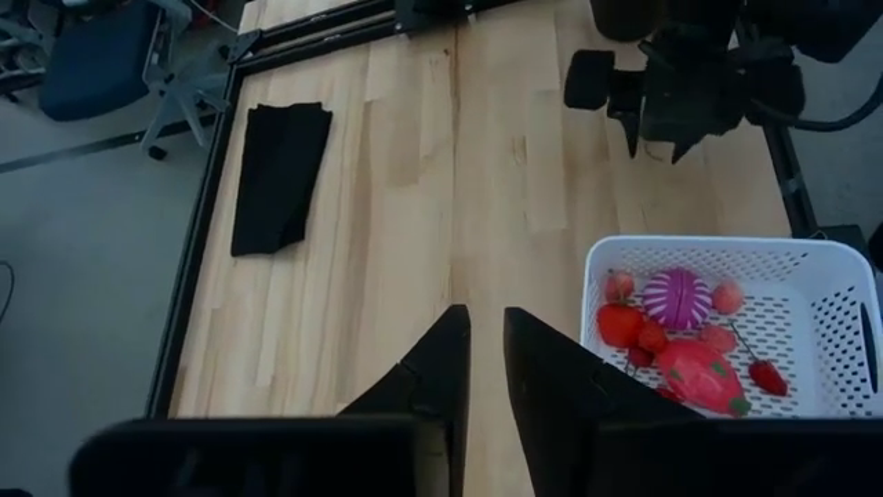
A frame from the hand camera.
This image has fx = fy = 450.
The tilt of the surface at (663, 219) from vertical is 90 deg.
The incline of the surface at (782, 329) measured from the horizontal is 3 deg.
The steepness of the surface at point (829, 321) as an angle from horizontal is 85 deg.
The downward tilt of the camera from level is 61 deg.
